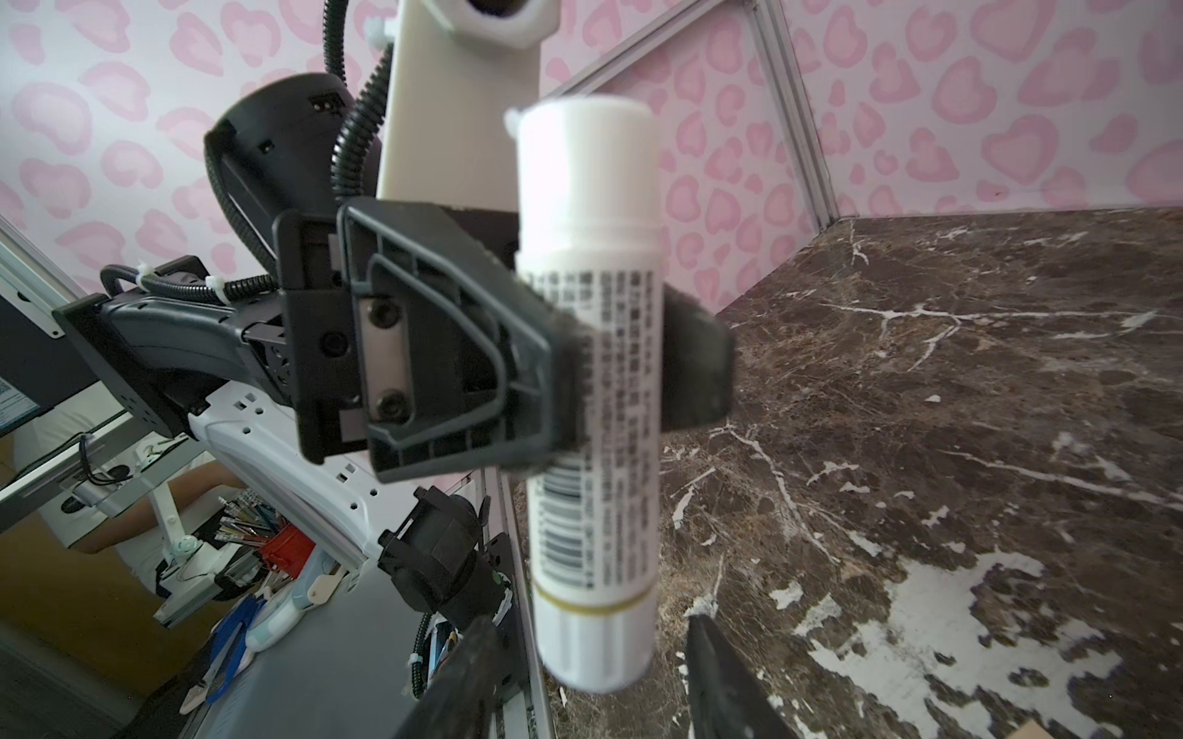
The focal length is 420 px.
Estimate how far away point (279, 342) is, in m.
0.217
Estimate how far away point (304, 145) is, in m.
0.159
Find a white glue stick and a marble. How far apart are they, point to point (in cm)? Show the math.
White glue stick: at (589, 255), depth ≈ 6.1 cm
Marble: at (922, 519), depth ≈ 29.7 cm
Offset in the image plane ≈ 26.6 cm
Depth offset = 29.7 - 6.1 = 23.6 cm
Straight-line distance = sqrt(offset in the image plane^2 + depth offset^2) = sqrt(26.6^2 + 23.6^2) = 35.6 cm
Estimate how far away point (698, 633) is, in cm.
8.3
